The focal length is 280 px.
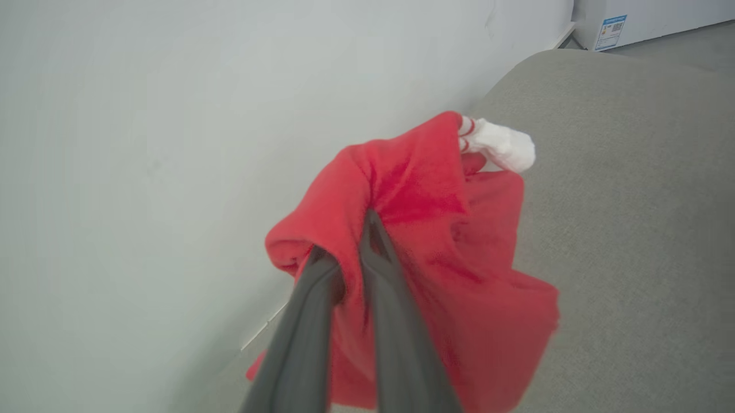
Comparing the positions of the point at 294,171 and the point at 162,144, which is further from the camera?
the point at 294,171

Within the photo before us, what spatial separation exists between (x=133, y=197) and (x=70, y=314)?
0.221 meters

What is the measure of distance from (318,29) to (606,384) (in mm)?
559

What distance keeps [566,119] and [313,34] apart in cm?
46.7

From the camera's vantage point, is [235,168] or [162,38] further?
[235,168]

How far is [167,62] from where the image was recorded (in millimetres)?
330

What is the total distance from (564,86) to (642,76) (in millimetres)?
141

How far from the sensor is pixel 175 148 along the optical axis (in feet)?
1.245

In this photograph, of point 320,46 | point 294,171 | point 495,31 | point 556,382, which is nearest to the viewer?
point 556,382

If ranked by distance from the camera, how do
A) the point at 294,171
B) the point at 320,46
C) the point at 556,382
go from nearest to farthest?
the point at 556,382 → the point at 320,46 → the point at 294,171

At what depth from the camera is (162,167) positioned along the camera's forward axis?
382 mm

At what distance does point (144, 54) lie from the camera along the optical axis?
12.34 inches

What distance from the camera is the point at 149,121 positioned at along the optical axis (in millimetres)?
347

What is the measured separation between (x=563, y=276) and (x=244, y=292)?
562mm

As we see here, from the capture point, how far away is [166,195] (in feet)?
1.319

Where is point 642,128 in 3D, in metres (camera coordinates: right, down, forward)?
(0.463, -0.116, 0.449)

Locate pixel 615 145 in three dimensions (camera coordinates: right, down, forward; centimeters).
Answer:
(40.5, -8.3, 44.0)

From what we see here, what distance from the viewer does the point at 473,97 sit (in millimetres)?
687

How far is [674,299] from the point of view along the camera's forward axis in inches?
11.70

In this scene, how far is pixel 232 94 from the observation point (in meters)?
0.387

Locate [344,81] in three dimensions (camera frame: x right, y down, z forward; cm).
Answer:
(-3.6, -19.6, 47.3)

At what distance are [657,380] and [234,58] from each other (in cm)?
60.9

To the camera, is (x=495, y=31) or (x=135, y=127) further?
(x=495, y=31)
